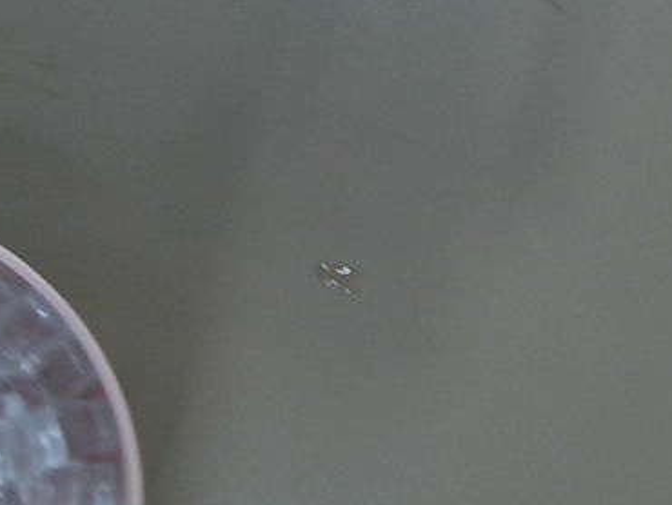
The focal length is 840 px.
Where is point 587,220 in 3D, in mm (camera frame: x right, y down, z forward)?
(110, -14, 367)

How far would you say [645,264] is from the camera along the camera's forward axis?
368mm

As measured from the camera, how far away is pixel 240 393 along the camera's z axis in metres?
0.354

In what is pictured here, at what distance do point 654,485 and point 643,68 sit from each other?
0.185 meters

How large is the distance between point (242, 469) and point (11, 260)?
143 millimetres

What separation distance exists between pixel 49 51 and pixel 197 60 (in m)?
0.060

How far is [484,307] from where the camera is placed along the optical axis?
14.27 inches

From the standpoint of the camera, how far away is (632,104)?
36.9cm

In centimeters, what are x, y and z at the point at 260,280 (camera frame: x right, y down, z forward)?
(-3.2, 1.2, 35.5)

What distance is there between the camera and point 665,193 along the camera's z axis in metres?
0.370

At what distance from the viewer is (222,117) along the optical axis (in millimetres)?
356

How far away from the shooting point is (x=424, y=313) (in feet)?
1.183

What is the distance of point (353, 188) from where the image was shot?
14.15 inches

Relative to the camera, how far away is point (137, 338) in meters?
0.351

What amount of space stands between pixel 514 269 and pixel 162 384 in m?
0.158

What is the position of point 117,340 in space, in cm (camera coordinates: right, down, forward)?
(-9.1, 3.7, 35.0)

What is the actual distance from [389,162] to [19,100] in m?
0.155

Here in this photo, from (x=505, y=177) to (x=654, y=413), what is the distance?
12.4cm
